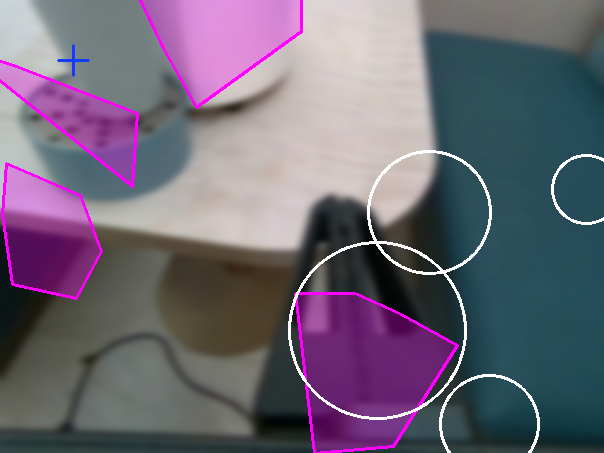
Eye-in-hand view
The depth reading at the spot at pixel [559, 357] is five hundred forty-six millimetres.
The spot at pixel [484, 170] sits seven hundred ninety-six millimetres from the camera.
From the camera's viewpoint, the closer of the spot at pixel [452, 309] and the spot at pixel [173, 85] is the spot at pixel [173, 85].
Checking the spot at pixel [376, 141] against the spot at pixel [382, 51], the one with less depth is the spot at pixel [376, 141].
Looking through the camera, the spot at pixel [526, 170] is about seven hundred ninety-eight millimetres away.
